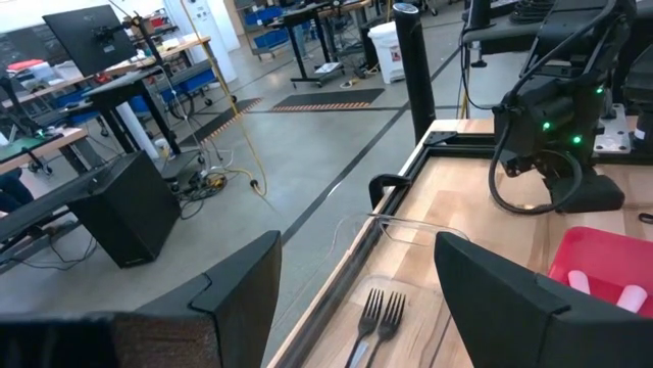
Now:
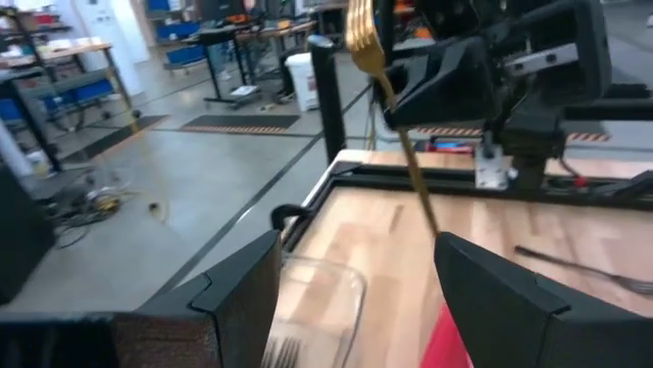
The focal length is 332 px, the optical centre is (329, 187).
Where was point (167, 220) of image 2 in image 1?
[266, 194]
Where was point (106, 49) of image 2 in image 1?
[206, 42]
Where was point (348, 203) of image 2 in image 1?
[445, 172]
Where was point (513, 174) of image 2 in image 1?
[640, 135]
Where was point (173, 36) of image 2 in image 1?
[260, 22]
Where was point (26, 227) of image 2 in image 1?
[159, 201]
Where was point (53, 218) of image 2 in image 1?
[177, 193]
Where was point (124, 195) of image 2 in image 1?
[229, 173]
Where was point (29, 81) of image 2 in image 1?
[150, 78]
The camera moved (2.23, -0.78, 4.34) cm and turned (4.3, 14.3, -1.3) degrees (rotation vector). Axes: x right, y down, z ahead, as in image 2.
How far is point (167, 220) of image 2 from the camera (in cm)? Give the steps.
In image 1: (266, 194)
Lens distortion: small
With the camera's turn undone = (266, 194) rotated by (-4.3, -14.3, 1.3) degrees = (173, 218)
Parallax in x = 173 - 167 = 6 px, too small to triangulate
Depth ≈ 227.0 cm
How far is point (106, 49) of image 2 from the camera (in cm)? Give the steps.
In image 1: (206, 42)
Lens distortion: small
With the camera's turn undone = (206, 42) rotated by (-4.3, -14.3, 1.3) degrees = (110, 50)
Parallax in x = 110 - 106 = 4 px, too small to triangulate
Depth ≈ 399.7 cm
